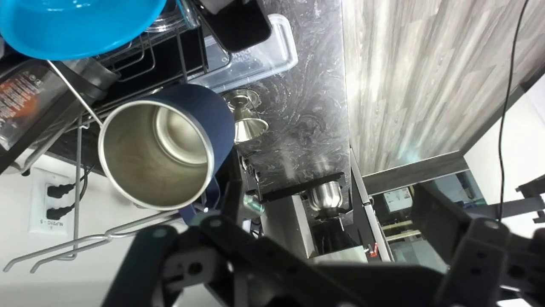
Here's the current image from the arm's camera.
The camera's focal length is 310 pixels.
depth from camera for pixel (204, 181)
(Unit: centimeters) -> 24.2 centimeters.
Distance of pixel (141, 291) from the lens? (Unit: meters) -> 0.081 meters.
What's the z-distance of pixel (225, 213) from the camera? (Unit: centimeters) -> 12.5 centimeters.
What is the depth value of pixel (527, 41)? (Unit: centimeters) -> 240.5 centimeters.
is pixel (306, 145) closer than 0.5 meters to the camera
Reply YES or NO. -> NO.
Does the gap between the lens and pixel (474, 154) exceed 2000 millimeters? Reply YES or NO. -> YES.
